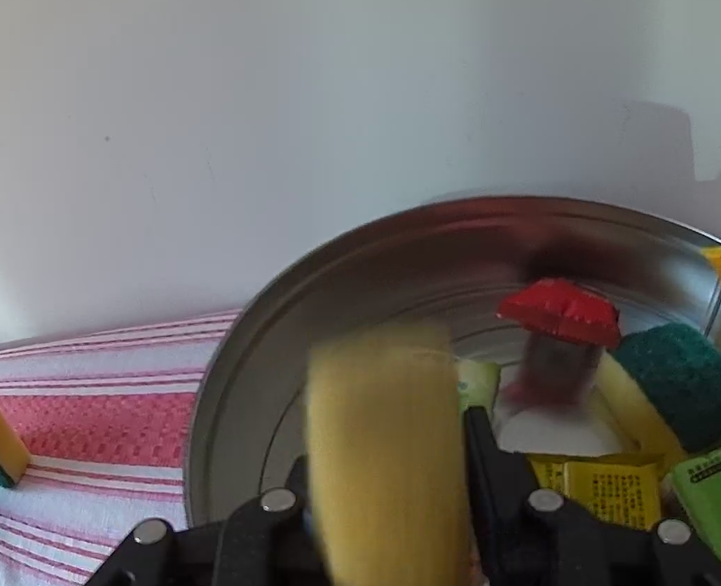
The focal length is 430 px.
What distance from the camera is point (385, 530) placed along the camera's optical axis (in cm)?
6.3

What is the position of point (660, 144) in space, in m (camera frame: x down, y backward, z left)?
(-0.107, -0.231, -0.203)

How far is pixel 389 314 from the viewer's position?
216 millimetres

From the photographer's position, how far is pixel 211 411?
0.133 meters

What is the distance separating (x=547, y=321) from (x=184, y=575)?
0.549 ft

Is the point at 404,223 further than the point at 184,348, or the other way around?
the point at 184,348

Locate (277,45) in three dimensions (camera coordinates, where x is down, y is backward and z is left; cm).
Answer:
(-13.5, -20.5, 4.9)

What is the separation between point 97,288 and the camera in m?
0.285

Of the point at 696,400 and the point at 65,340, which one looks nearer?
the point at 696,400

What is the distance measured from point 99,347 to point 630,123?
401mm

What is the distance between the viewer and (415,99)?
22.4 centimetres

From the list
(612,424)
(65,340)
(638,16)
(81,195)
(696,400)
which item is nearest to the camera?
(696,400)

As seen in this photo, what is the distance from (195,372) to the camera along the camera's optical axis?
24.0cm

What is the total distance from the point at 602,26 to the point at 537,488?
256mm

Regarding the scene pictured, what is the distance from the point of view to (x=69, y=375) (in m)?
0.254

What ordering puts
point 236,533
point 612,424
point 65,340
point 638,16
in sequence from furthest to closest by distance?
point 65,340, point 638,16, point 612,424, point 236,533

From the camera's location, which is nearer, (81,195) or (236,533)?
(236,533)

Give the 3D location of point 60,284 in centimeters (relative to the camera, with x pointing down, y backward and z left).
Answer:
(-1.0, -28.0, 24.0)

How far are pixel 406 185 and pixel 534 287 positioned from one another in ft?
0.347

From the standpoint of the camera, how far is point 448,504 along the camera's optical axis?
0.069m

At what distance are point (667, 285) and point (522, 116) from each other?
0.131 m

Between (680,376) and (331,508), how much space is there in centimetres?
14.7

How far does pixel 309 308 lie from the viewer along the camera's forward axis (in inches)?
7.57
